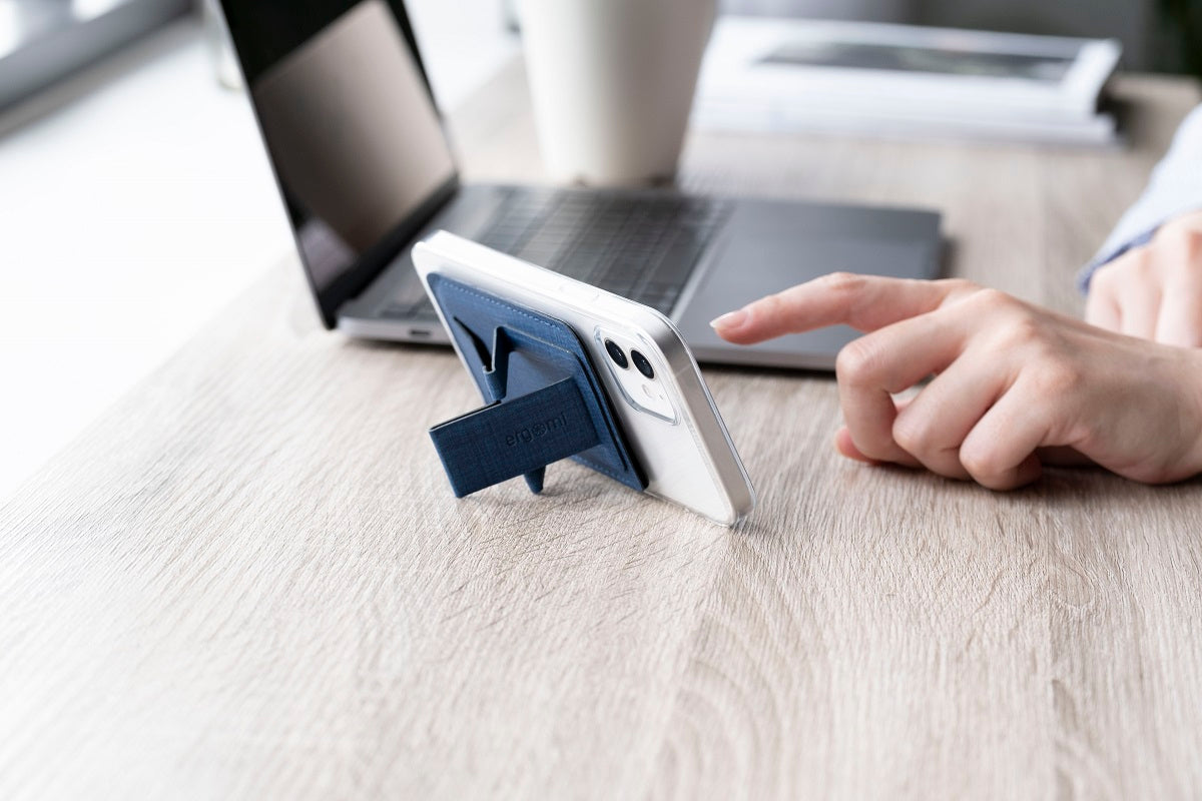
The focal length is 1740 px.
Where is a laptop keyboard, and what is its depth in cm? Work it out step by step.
Location: (605, 241)
Edge pixels: (386, 308), (710, 236)
Apparent size = sqrt((710 - 386)^2 + (308 - 236)^2) = 332 px
Real size ≈ 15.2 cm
Distance = focal length * real size / apparent size = 1740 * 15.2 / 332 = 79.7 cm
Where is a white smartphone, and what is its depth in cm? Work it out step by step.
Location: (623, 370)
Edge pixels: (440, 230), (752, 495)
Apparent size = sqrt((752 - 440)^2 + (495 - 230)^2) = 409 px
Real size ≈ 13.9 cm
Distance = focal length * real size / apparent size = 1740 * 13.9 / 409 = 59.1 cm
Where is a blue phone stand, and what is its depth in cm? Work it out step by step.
Location: (524, 396)
Edge pixels: (435, 274), (635, 488)
Apparent size = sqrt((635 - 435)^2 + (488 - 274)^2) = 293 px
Real size ≈ 10.3 cm
Distance = focal length * real size / apparent size = 1740 * 10.3 / 293 = 61.2 cm
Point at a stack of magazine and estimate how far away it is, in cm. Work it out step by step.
Location: (906, 80)
Edge pixels: (703, 73), (1104, 91)
Apparent size = sqrt((1104 - 703)^2 + (91 - 73)^2) = 401 px
Real size ≈ 22.5 cm
Distance = focal length * real size / apparent size = 1740 * 22.5 / 401 = 97.6 cm
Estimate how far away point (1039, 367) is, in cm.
60.7
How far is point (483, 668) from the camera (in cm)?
55.2
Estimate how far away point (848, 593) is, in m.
0.577
